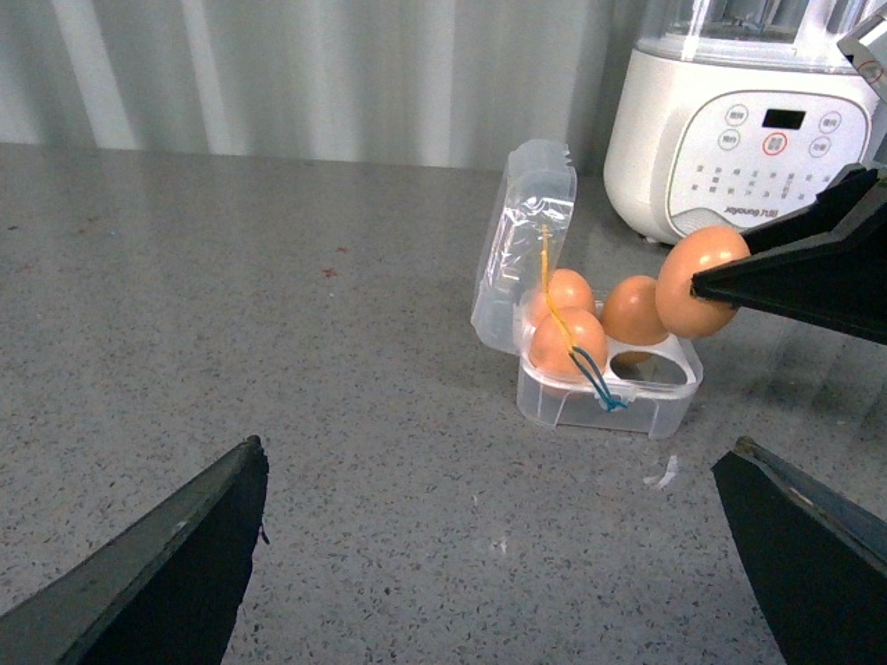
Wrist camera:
Relative to my gripper, is the egg at pixel (690, 317) on the left or the right?
Answer:
Right.
By how much should the gripper move forward to bring its tips level with the egg at pixel (690, 317) (centimetres)?
Answer:
Approximately 16.5 centimeters.
